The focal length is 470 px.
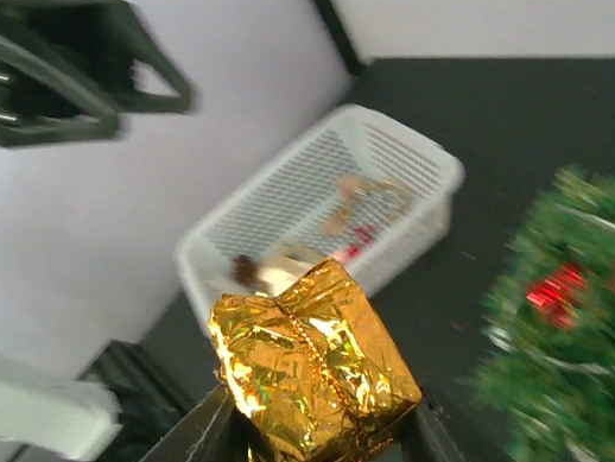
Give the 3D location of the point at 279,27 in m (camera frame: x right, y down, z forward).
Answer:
(-0.052, -0.378, 0.874)

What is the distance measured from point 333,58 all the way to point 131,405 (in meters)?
0.768

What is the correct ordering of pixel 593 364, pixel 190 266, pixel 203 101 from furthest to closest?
pixel 203 101
pixel 190 266
pixel 593 364

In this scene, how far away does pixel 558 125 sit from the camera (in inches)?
24.51

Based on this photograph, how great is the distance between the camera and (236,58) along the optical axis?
2.723ft

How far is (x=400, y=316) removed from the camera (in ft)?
1.832

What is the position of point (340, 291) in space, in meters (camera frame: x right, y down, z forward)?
(0.007, 0.012, 0.093)

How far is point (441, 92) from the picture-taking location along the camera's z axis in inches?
31.10

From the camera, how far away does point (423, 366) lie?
506 millimetres

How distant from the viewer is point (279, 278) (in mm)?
652

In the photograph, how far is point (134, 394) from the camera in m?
0.529

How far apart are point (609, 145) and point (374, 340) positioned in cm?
61.1

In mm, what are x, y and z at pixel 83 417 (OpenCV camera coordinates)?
(-216, 180, 441)

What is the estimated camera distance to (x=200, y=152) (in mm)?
827

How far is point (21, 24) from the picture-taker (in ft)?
0.746

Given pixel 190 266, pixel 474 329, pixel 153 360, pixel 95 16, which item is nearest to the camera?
pixel 95 16

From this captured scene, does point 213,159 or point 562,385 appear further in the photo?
point 213,159

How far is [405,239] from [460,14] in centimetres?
44.6

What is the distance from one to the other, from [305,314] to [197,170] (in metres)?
0.778

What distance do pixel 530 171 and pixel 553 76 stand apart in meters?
0.188

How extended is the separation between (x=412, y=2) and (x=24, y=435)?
32.40 inches

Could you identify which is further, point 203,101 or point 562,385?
point 203,101

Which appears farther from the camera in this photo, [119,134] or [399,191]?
[399,191]
